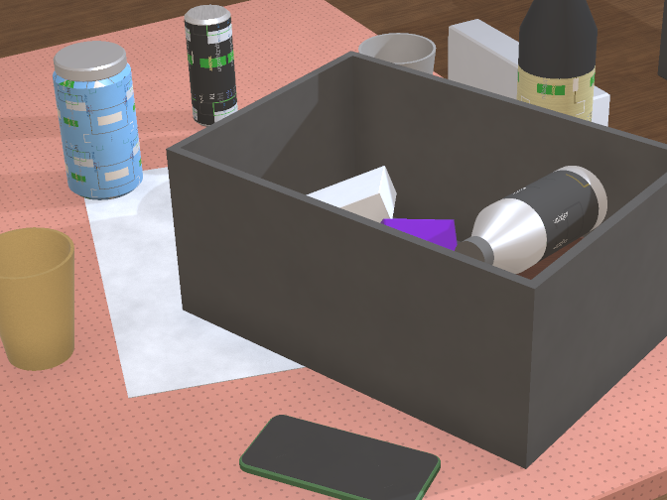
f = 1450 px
Q: Say the depth of the jar at (97, 120). In centimetres, please. Round it. Tell me briefly.
A: Approximately 149 cm.
Q: What's the depth to the cup at (33, 300), in centimetres? Round it. Tell me briefly.
A: Looks like 123 cm.
Q: How far away does the surface at (472, 400) sit from the point where this was shot, in centimetres? Round it. Answer in a sentence.
A: I'd estimate 115 cm.
Q: Measured from the camera, is the bottle at (537, 219) farther than the can at (210, 63)?
A: No.
Q: Let me know the depth of the surface at (495, 131). In centimetres, please. Round it. Tell me briefly.
A: Close to 135 cm.
Q: What depth does the camera see the surface at (658, 275) at, in centimetres? Round it. Answer in a sentence.
A: It's 124 cm away.
